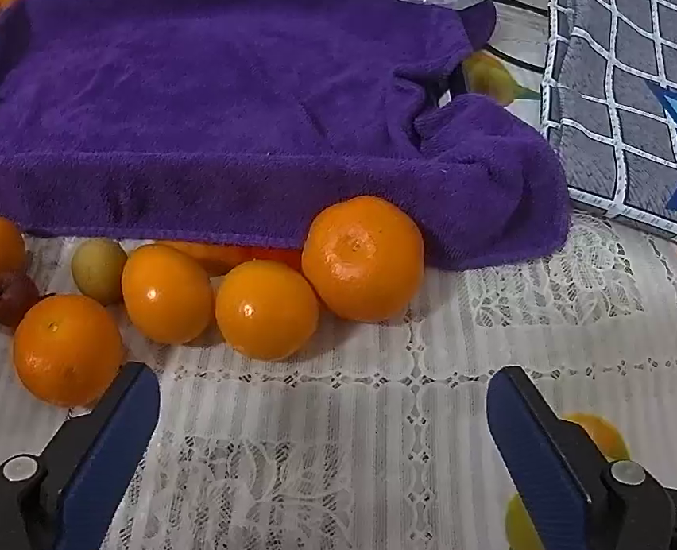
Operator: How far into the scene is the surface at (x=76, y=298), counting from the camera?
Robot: roughly 5.9 in
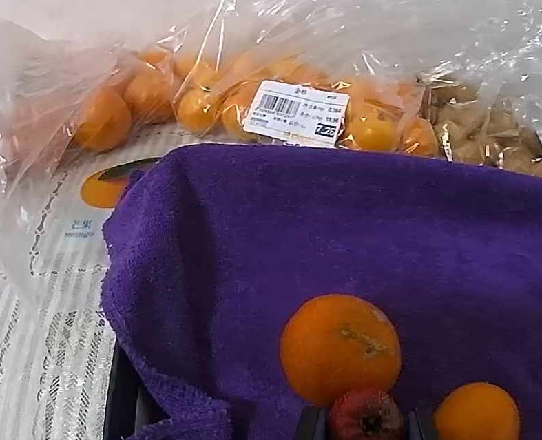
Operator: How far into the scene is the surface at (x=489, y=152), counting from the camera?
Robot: roughly 9.4 in
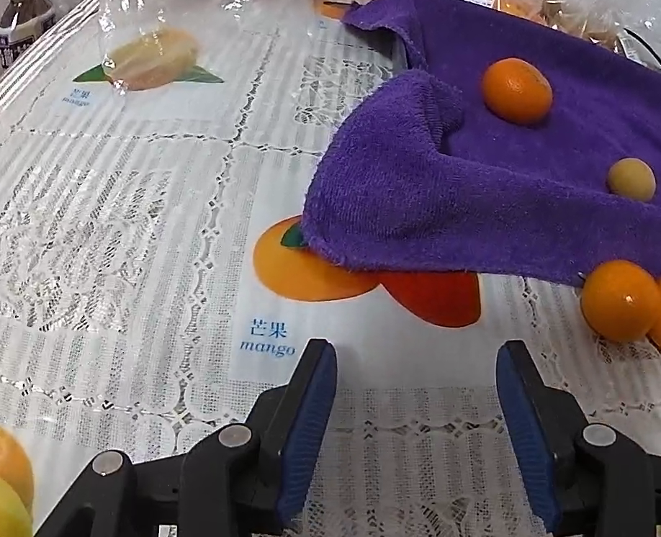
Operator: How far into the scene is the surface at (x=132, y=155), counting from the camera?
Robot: roughly 6.9 in
